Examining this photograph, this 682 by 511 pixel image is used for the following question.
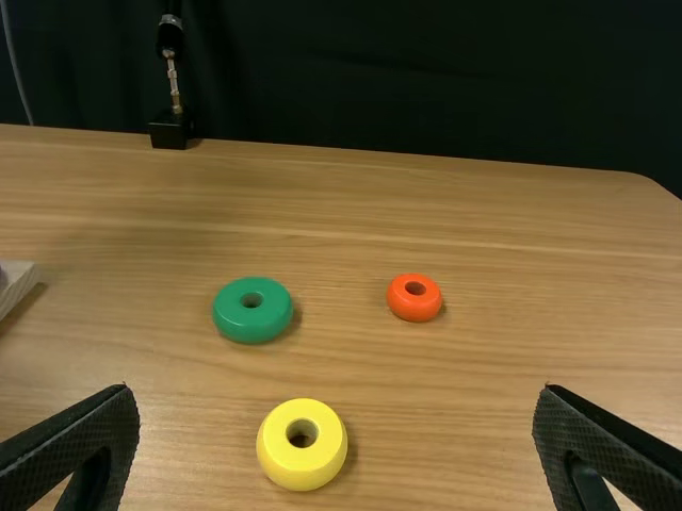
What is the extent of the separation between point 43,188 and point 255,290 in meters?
0.315

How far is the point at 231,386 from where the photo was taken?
26.7 centimetres

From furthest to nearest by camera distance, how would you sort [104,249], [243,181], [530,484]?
[243,181]
[104,249]
[530,484]

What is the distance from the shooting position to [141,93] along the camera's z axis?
683 mm

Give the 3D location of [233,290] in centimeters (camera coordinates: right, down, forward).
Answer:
(-7.5, 2.5, 31.2)

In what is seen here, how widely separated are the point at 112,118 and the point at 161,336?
57.2 centimetres

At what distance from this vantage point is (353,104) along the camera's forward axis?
0.680 m

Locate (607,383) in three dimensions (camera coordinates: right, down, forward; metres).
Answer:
(0.194, 0.090, 0.290)

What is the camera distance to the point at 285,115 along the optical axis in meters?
0.694

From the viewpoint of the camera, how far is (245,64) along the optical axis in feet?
2.144

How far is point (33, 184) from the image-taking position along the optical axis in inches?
18.06

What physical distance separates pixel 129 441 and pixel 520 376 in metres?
0.270

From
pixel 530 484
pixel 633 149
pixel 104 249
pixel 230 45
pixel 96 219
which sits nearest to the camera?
pixel 530 484

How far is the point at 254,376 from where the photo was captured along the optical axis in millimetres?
274

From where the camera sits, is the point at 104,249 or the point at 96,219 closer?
the point at 104,249

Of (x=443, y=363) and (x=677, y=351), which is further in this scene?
(x=677, y=351)

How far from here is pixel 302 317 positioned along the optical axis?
0.322 m

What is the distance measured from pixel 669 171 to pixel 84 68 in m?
1.004

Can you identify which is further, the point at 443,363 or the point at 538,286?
the point at 538,286

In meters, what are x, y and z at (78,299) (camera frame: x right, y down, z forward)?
(-0.199, 0.033, 0.320)

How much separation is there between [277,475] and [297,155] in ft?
1.450

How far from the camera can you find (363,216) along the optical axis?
45.4cm

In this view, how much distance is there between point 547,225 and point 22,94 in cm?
78.7
